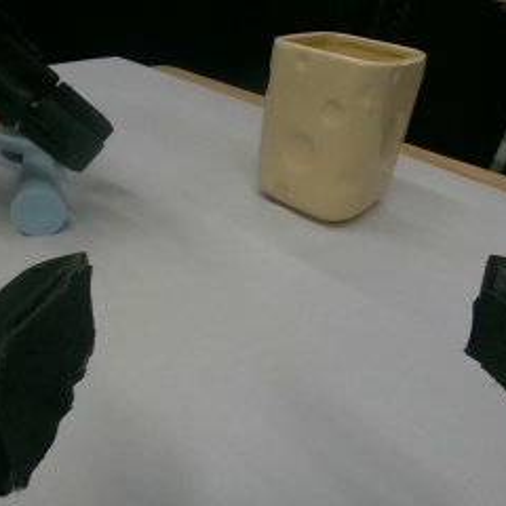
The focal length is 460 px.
* **sensor-to-cup at x=346, y=79 distance:** 0.267 m
* **the cup at x=346, y=79 span across:** 0.096 m
